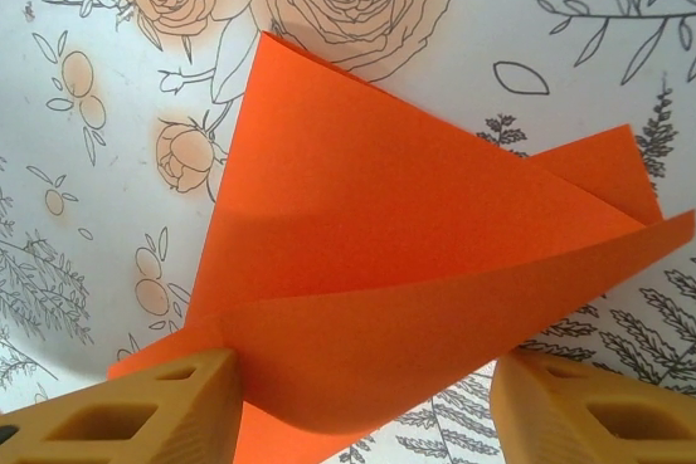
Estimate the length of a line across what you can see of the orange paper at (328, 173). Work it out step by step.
Actual size ≈ 7.1 cm
Edge pixels: (256, 54), (454, 380)
Apparent size = √((454 − 256)² + (380 − 54)²) = 381 px
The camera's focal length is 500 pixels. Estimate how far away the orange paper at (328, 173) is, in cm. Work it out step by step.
Depth = focal length × actual size ÷ apparent size = 500 × 7.1 ÷ 381 = 9.3 cm
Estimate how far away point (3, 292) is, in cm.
17.3
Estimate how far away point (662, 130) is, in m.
0.07
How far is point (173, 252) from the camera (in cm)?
12.6
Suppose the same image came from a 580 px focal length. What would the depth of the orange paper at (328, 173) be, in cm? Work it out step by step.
Depth = focal length × actual size ÷ apparent size = 580 × 7.1 ÷ 381 = 10.8 cm
